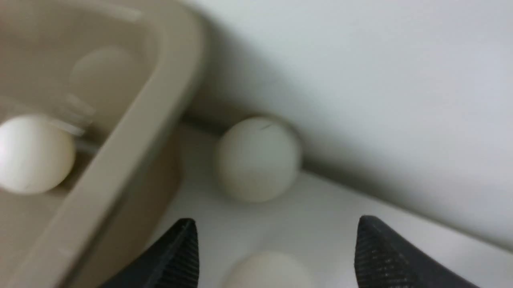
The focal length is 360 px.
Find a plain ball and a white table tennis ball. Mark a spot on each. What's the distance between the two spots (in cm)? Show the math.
Plain ball: pixel (269, 269), depth ≈ 17.4 cm
White table tennis ball: pixel (36, 144), depth ≈ 18.4 cm
Offset in the image plane ≈ 13.1 cm
Depth offset = 18.4 - 17.4 = 1.0 cm
Total distance = sqrt(offset in the image plane^2 + depth offset^2) = sqrt(13.1^2 + 1.0^2) = 13.1 cm
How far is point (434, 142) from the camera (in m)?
0.135
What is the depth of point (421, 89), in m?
0.115
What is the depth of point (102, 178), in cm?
10.7
